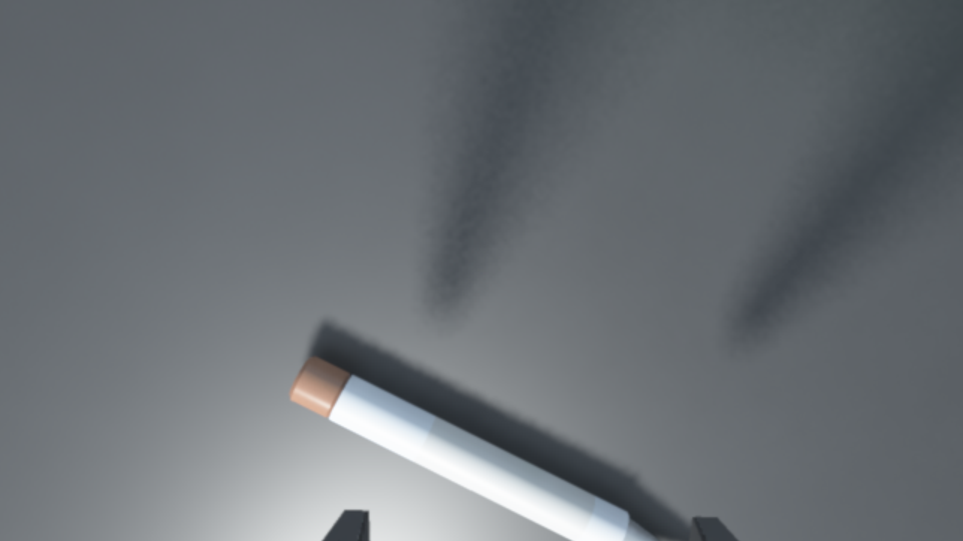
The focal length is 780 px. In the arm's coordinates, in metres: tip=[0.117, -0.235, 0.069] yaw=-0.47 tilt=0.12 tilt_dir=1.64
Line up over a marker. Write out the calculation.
Marker: at (480, 467)
Going straight down, the gripper lands at: (531, 448)
Offset right in the picture ≈ -0.012 m
Offset up in the picture ≈ -0.001 m
Picture right, in the arm's axes = (cos(yaw), sin(yaw)) = (cos(-0.47), sin(-0.47)) = (0.892, -0.453)
Picture up, in the arm's axes = (-sin(yaw), cos(yaw)) = (0.453, 0.892)
Move = offset right × picture right + offset up × picture up = -0.012 × (0.892, -0.453) + (-0.001) × (0.453, 0.892) = (-0.011, 0.005) m
Goal = tip + move = (0.117, -0.235) + (-0.011, 0.005) = (0.106, -0.230) m
Length of the move = √((-0.011)² + 0.005²) = 0.012 m
Lined up already (within 0.02 m)? 0.012 < 0.02, so yes
